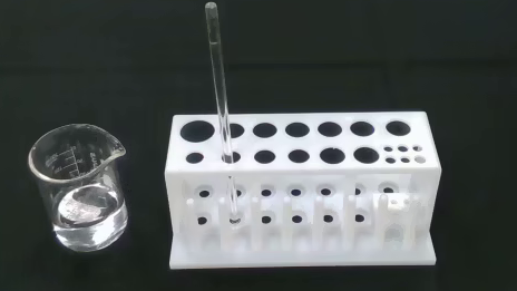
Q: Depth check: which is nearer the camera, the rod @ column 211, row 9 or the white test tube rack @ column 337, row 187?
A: I'd say the rod.
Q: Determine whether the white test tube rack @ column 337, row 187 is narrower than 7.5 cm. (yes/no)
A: No
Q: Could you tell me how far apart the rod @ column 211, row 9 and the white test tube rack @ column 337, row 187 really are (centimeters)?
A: About 20.1 cm apart.
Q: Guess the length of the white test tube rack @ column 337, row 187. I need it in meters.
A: around 0.227 m
